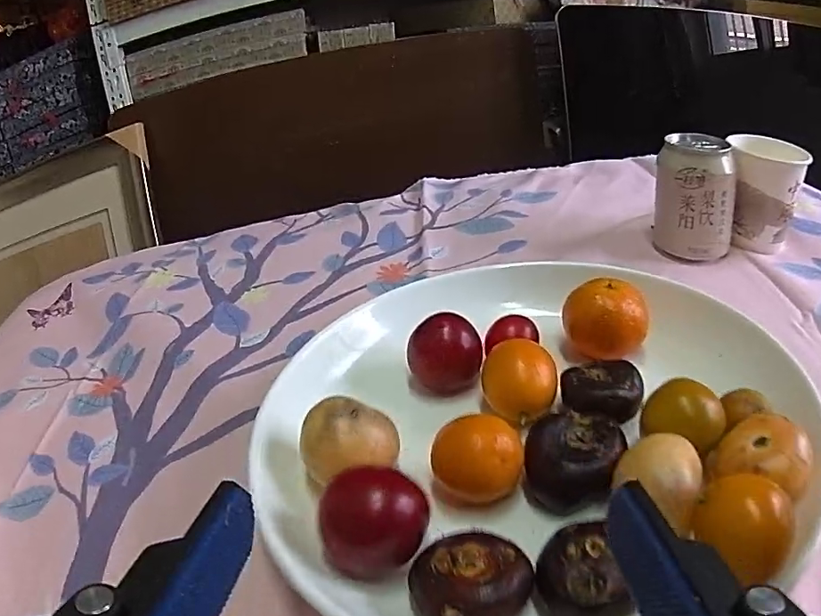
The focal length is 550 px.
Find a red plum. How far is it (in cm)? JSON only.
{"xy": [373, 522], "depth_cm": 17.9}
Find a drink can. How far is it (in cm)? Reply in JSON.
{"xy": [694, 197], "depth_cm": 35.6}
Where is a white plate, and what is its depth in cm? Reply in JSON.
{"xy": [732, 314], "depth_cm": 26.5}
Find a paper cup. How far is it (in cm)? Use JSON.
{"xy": [769, 192], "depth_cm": 34.9}
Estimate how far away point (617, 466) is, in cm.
18.8
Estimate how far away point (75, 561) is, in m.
0.214
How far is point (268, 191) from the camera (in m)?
1.047
